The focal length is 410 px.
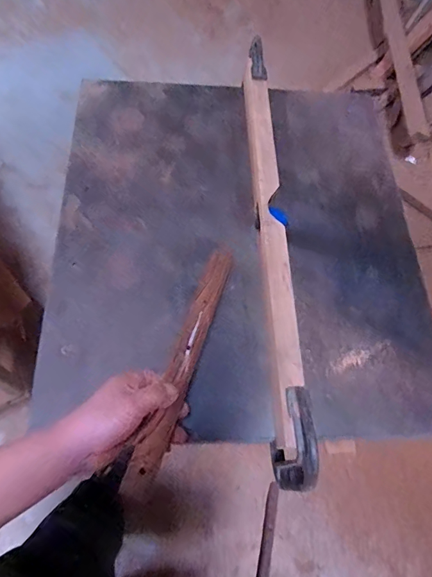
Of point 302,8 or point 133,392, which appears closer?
point 133,392

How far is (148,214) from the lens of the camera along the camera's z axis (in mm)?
662

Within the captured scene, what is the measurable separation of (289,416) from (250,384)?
8.2 cm

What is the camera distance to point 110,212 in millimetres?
649

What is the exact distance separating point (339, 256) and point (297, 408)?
0.907 feet

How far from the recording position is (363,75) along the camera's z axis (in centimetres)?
187.4

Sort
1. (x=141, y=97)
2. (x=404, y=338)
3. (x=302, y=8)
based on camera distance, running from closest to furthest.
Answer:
(x=404, y=338), (x=141, y=97), (x=302, y=8)

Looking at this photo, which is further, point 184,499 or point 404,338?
point 184,499

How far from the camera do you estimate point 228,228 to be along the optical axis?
0.665 m

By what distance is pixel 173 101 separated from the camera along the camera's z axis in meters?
0.754

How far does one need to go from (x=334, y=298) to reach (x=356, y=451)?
0.840 m

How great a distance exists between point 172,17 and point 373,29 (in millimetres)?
1005

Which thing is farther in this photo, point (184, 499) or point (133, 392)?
point (184, 499)

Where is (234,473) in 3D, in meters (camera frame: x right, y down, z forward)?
(0.053, 0.542, 1.214)

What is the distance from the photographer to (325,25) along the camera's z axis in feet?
6.676

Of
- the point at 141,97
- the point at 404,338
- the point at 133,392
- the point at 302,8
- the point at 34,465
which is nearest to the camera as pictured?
the point at 34,465

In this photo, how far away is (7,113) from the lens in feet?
5.838

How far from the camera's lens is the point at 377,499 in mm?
1221

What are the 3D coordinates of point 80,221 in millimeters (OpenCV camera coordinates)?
(-210, -104, 629)

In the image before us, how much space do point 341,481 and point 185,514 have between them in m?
0.467

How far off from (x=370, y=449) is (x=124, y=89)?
119.5 cm

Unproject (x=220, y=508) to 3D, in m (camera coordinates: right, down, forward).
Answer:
(0.013, 0.628, 1.188)

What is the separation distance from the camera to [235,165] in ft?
2.399
